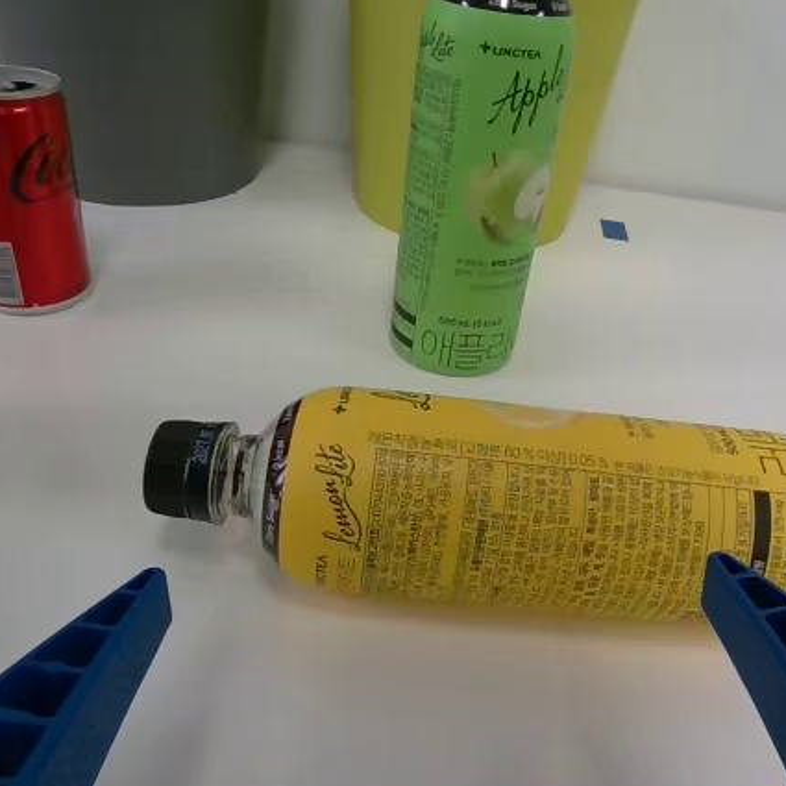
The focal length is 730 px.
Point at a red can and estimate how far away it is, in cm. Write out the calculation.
Pixel: (32, 213)
Opposite edges: (43, 71), (43, 309)
Apparent size = 309 − 71 = 238 px
True size ≈ 11.2 cm
Distance = focal length × true size ÷ apparent size = 730 × 11.2 ÷ 238 = 34.4 cm
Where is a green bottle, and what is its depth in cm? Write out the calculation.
Pixel: (479, 147)
Opposite edges: (410, 107), (556, 131)
Apparent size = √((556 − 410)² + (131 − 107)²) = 148 px
True size ≈ 6.1 cm
Distance = focal length × true size ÷ apparent size = 730 × 6.1 ÷ 148 = 30.1 cm
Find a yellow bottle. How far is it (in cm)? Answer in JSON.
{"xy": [533, 503], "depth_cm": 20.4}
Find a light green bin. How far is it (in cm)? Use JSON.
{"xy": [385, 21], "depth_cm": 41.9}
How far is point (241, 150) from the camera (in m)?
0.517
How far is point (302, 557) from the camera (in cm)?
20.8
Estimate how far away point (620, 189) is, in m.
0.635
